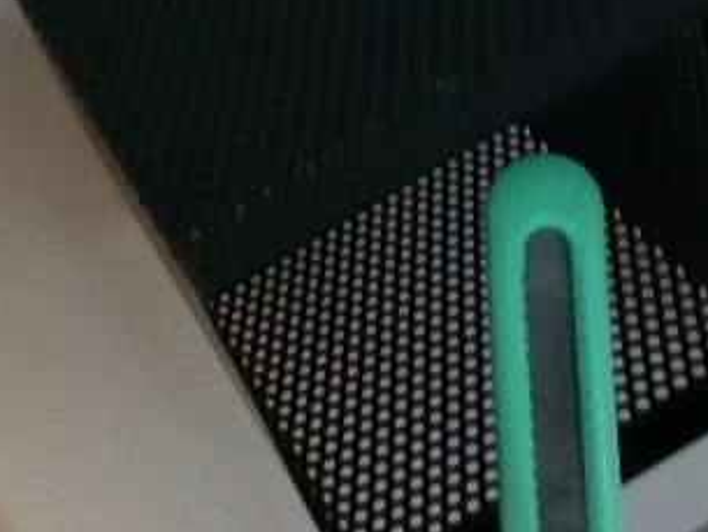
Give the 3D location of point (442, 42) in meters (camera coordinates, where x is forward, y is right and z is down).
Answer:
(0.170, 0.011, -0.027)

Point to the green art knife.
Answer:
(562, 423)

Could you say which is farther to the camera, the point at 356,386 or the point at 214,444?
the point at 214,444

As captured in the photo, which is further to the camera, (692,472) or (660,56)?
(692,472)

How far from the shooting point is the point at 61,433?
0.986 ft

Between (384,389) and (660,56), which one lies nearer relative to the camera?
(660,56)

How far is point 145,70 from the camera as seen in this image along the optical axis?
0.612ft

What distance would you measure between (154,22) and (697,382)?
9.5 centimetres

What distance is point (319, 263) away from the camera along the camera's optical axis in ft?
0.81

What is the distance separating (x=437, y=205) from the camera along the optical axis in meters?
0.25

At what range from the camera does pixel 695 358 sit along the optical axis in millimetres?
215

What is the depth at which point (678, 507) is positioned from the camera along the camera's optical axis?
0.42 metres

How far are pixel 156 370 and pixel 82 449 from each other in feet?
0.08

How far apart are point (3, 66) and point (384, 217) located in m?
0.07

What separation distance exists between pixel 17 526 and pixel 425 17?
182 mm

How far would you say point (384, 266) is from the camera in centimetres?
24.2

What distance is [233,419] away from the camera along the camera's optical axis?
12.63 inches

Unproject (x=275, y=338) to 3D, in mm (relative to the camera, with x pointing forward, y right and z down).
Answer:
(236, -13, 12)
